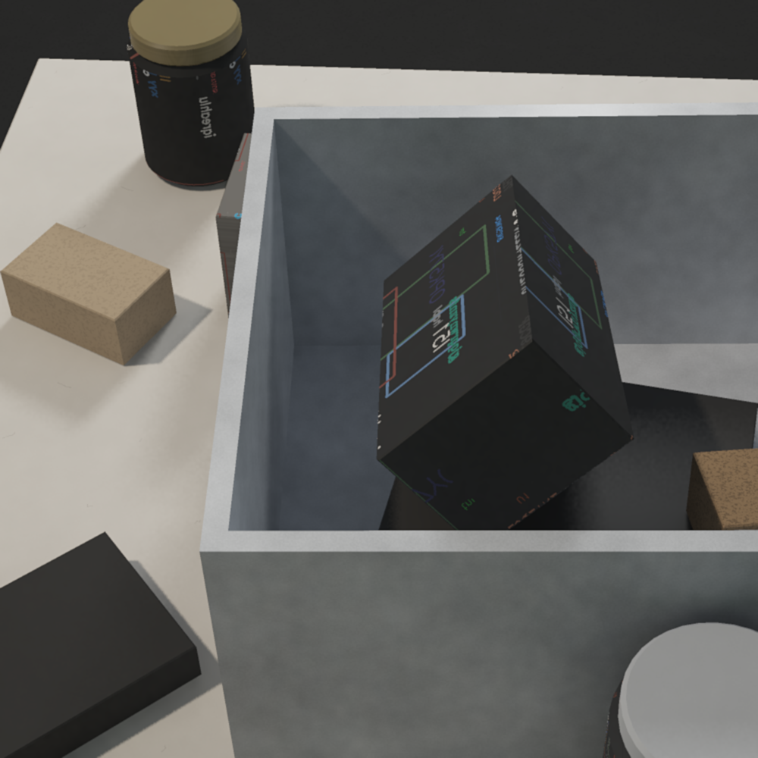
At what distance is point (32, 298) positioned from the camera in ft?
3.15

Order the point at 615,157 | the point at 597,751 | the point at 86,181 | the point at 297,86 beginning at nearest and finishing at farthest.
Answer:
the point at 597,751 → the point at 615,157 → the point at 86,181 → the point at 297,86

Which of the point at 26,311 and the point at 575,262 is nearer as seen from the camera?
the point at 575,262

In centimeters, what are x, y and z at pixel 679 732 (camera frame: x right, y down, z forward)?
(11.5, 13.6, 61.0)

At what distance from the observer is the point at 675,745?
1.989 feet

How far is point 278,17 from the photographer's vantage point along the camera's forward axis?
2593mm

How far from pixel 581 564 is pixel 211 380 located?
0.36 meters

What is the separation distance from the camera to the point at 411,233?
89.3cm

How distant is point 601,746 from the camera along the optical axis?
0.73 m

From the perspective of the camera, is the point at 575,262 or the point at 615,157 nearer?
the point at 575,262

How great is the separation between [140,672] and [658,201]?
1.230ft

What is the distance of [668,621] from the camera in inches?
26.14

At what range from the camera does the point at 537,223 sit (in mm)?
766

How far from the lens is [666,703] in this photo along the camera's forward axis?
0.62 m

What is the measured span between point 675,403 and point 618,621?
18.3 centimetres

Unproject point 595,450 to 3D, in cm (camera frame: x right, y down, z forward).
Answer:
(9.1, 3.0, 66.9)

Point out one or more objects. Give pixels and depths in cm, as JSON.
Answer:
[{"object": "box", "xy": [89, 292], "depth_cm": 94.4}]

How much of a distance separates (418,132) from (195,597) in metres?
0.27
